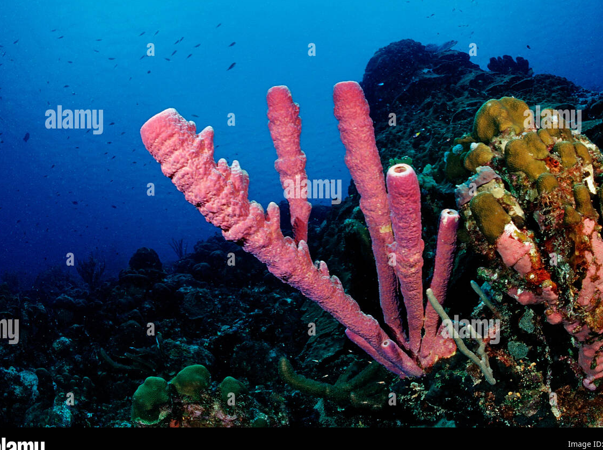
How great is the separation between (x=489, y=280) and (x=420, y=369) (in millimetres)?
1094

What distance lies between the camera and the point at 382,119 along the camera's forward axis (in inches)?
404

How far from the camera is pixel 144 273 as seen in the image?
8.04 meters

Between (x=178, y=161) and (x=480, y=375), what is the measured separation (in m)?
2.58

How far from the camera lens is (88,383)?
4.72 meters

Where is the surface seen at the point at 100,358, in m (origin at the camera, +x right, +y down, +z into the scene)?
(-3.15, 2.09, 5.43)

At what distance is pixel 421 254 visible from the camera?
2.28 meters

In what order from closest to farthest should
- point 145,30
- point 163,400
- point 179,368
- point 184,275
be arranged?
point 163,400 → point 179,368 → point 184,275 → point 145,30

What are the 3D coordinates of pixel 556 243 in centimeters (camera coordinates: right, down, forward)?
(153, 11, 194)

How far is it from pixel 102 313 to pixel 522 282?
742 cm

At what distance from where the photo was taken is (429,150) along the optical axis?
6.40 metres

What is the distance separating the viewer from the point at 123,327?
5.62 meters

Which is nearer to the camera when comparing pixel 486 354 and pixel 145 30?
pixel 486 354

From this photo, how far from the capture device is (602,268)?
1.92 meters

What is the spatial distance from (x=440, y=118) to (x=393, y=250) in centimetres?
717

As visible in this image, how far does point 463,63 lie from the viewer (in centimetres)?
1058

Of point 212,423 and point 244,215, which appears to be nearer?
point 244,215

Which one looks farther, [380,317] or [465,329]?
[380,317]

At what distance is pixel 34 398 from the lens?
4.97 m

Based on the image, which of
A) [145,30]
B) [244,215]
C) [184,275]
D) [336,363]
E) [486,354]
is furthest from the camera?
[145,30]

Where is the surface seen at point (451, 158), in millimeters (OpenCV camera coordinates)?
(1358, -601, 2929)

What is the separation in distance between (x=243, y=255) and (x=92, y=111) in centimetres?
502

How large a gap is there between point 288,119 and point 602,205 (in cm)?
204
